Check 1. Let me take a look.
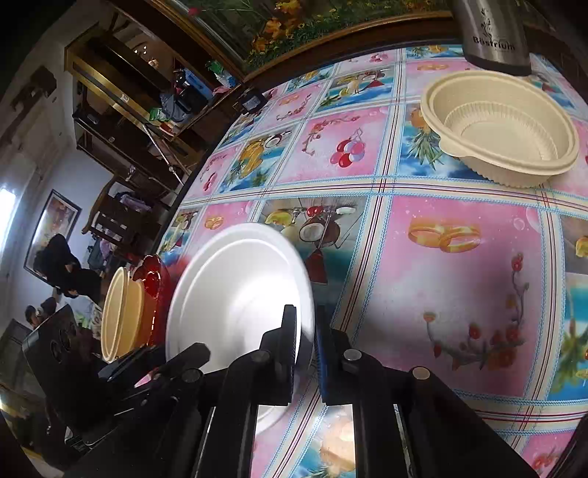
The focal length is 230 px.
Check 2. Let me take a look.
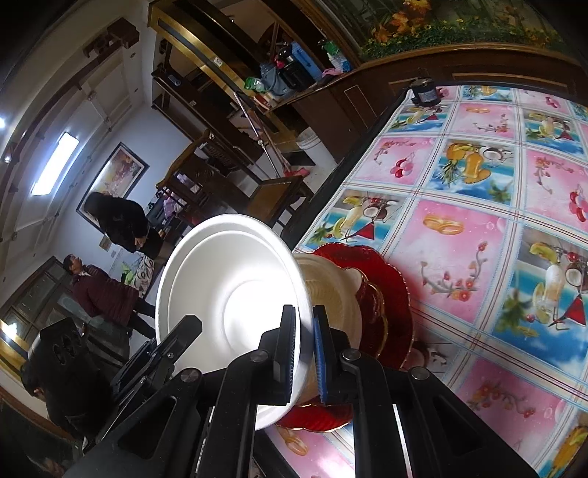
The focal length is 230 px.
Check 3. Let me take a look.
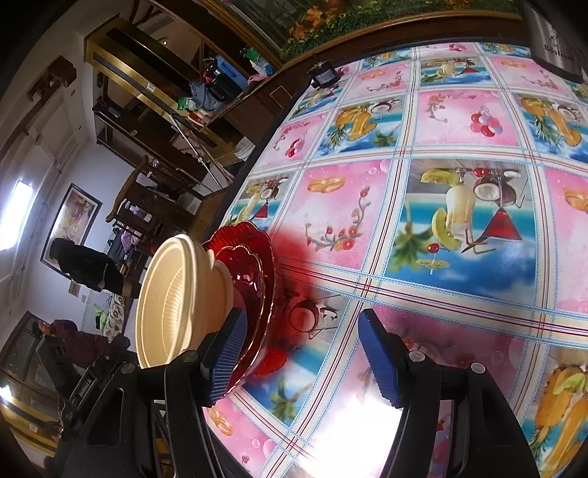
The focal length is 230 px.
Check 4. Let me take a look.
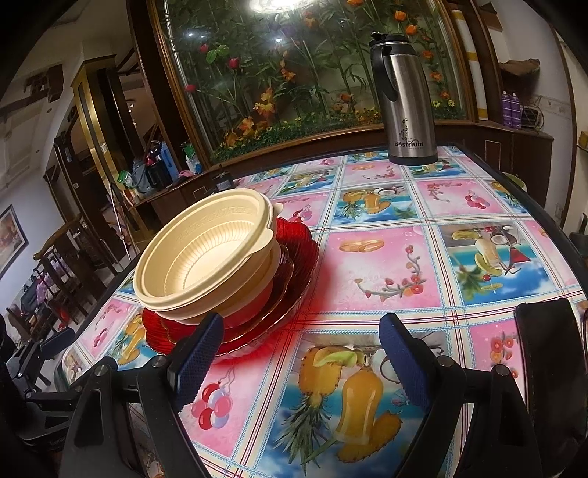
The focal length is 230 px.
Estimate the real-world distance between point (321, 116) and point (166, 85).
~130.8 cm
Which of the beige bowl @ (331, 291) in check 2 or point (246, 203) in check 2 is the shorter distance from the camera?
the beige bowl @ (331, 291) in check 2
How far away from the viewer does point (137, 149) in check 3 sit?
~331.2 cm
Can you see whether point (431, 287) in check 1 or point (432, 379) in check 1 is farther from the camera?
point (431, 287) in check 1
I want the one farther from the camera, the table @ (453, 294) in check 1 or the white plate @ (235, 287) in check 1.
the white plate
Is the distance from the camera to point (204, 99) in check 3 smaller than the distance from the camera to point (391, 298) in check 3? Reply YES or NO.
NO
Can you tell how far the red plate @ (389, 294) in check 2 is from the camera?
~19.6 cm
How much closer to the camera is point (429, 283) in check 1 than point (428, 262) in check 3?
2.4 cm
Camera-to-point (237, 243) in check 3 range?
~25.9 cm
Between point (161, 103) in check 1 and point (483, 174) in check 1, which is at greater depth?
point (161, 103) in check 1
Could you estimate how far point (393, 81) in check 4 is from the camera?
~31.8 cm
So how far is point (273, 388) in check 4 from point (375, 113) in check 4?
~136.4 cm
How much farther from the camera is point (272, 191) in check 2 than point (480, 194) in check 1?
109.6 cm
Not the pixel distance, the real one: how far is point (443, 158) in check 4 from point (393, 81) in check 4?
~22.3 cm
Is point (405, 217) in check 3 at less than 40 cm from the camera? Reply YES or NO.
YES
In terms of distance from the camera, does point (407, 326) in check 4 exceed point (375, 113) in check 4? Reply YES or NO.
NO
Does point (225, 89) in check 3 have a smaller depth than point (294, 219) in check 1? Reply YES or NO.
NO
